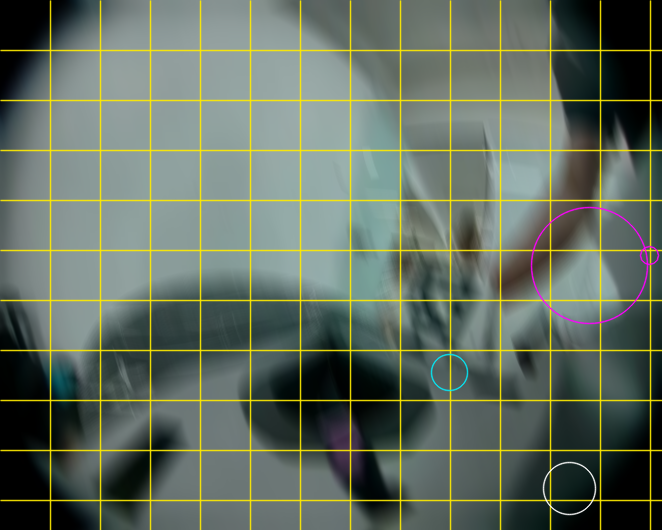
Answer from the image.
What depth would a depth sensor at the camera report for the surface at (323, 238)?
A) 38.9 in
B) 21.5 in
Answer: A
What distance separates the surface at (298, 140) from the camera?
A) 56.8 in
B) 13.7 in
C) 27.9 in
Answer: C
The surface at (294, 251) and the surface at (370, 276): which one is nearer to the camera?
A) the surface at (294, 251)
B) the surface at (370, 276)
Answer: A
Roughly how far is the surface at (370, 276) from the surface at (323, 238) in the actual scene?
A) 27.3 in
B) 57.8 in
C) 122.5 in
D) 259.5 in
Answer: A
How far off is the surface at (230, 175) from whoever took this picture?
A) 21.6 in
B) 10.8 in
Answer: A
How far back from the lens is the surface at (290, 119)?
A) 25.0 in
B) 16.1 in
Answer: A
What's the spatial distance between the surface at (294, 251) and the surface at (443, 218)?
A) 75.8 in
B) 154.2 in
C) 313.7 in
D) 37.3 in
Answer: B
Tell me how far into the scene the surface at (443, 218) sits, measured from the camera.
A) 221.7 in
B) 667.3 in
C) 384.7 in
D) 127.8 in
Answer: D
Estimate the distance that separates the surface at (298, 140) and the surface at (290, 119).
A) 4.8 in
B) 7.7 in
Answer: A
